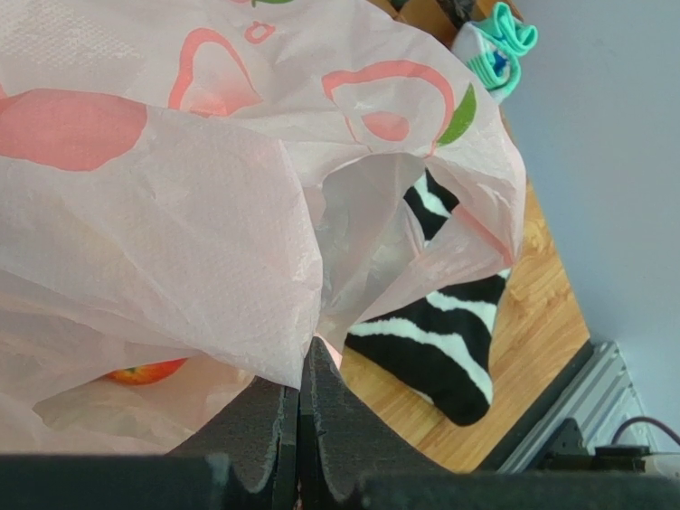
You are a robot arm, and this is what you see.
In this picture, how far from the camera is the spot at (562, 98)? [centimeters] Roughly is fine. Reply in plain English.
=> The camera sees the spot at (562, 98) at a depth of 85 centimeters.
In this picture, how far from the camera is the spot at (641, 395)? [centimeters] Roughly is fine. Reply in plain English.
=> The camera sees the spot at (641, 395) at a depth of 90 centimeters.
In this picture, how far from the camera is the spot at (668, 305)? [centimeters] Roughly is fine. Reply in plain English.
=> The camera sees the spot at (668, 305) at a depth of 84 centimeters.
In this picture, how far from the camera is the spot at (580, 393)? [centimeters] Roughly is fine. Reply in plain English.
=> The camera sees the spot at (580, 393) at a depth of 80 centimeters.
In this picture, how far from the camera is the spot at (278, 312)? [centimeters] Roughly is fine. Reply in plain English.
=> The camera sees the spot at (278, 312) at a depth of 11 centimeters.
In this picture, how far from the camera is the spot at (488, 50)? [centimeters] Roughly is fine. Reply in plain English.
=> The camera sees the spot at (488, 50) at a depth of 68 centimeters.
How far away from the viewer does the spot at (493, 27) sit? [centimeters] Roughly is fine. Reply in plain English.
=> Seen from the camera, the spot at (493, 27) lies at a depth of 70 centimeters.
